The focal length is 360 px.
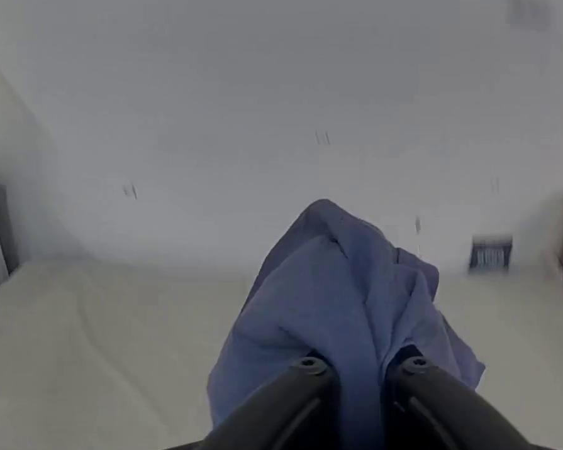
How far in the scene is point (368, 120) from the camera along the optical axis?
1.006 m

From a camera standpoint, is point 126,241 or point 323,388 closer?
point 323,388

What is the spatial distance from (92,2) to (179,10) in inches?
12.74

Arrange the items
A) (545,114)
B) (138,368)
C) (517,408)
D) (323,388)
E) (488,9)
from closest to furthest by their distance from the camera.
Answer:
(323,388) → (517,408) → (138,368) → (488,9) → (545,114)

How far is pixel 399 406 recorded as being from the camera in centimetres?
8.3

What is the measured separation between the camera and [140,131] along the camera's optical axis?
3.490ft

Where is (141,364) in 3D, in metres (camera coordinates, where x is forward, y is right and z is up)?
(0.743, -0.323, -0.311)

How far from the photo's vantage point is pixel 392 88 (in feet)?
3.169

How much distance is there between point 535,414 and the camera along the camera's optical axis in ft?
1.748

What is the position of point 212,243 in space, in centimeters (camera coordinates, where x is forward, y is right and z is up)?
(118.1, -22.7, -6.3)

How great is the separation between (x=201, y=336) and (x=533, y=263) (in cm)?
118.4

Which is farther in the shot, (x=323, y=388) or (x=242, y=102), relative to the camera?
(x=242, y=102)

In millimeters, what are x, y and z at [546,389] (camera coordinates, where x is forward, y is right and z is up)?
(580, 547, -385)

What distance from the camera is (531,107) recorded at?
940 mm

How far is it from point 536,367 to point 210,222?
1.013m

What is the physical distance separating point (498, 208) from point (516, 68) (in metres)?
0.489

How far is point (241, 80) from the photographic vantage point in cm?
99.1

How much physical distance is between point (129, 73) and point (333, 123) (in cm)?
65.7

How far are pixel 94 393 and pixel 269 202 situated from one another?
2.387 feet

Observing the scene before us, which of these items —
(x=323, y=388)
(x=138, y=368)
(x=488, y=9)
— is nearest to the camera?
(x=323, y=388)

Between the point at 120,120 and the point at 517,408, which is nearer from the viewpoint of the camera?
the point at 517,408

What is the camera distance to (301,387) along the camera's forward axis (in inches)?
3.37

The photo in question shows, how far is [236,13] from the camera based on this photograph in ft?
3.017
